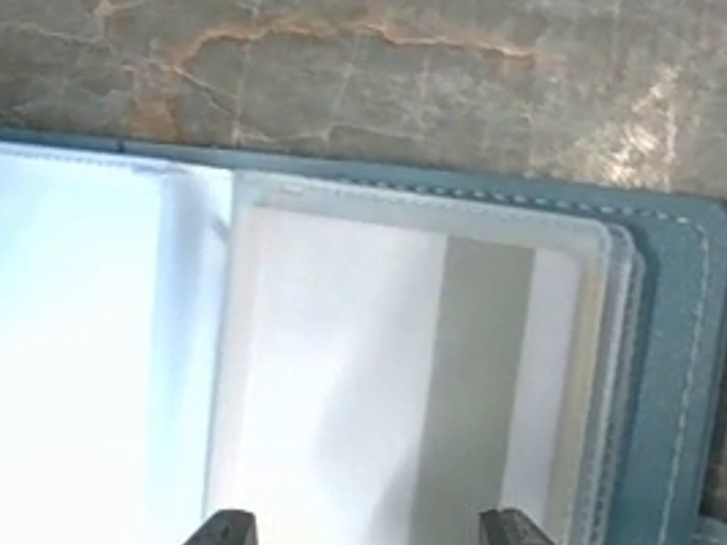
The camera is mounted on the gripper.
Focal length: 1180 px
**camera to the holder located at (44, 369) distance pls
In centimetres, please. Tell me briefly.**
Roughly 19.8 centimeters.

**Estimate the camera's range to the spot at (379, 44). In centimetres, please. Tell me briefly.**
Looks like 17.8 centimeters.

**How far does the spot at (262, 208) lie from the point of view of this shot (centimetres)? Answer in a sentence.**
That's 18.2 centimeters.

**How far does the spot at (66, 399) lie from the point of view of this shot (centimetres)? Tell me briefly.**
19.6 centimeters, roughly.

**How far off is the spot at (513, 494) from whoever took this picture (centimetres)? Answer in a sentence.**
That's 16.3 centimeters.

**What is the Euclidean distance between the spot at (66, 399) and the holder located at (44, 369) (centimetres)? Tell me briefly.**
Approximately 0.7 centimeters.

